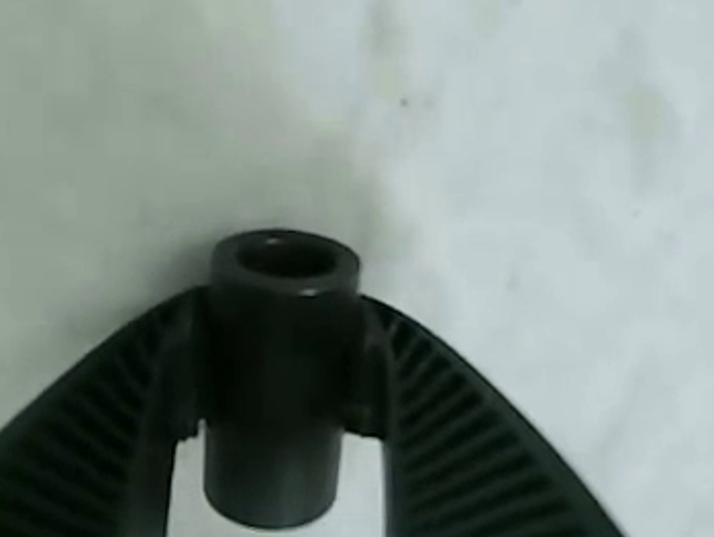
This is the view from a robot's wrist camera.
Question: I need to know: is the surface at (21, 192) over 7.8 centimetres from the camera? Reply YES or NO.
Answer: YES

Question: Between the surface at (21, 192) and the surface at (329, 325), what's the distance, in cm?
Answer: 5.2 centimetres

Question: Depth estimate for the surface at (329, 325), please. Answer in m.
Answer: 0.126 metres

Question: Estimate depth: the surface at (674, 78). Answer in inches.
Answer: 5.6 inches

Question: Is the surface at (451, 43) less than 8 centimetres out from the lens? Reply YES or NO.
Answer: NO

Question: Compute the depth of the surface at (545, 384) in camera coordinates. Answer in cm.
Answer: 15.9 centimetres

